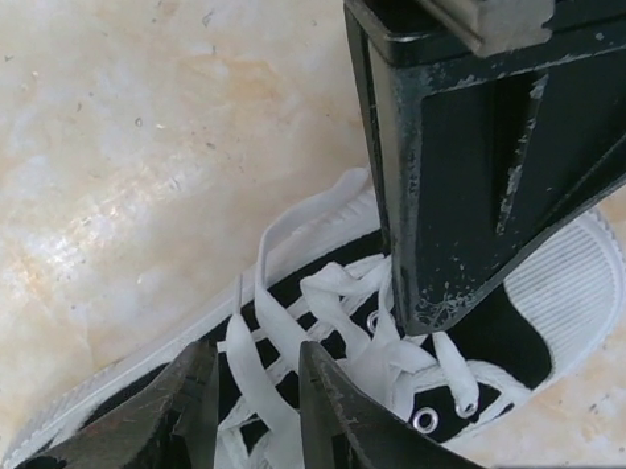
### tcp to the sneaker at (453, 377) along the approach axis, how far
12 millimeters

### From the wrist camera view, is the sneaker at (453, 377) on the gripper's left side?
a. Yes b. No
b

